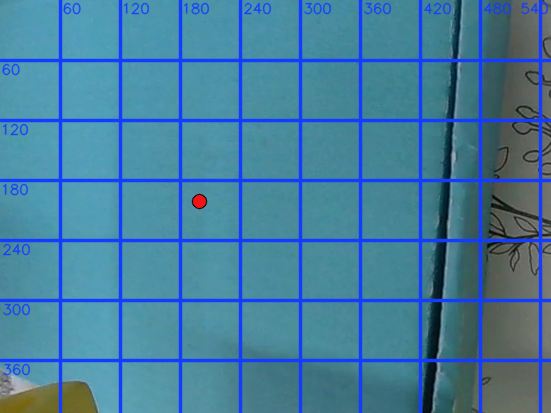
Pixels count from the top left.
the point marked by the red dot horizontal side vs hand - Left
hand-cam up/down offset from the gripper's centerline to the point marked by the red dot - 3 cm up
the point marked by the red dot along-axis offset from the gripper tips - 3 cm
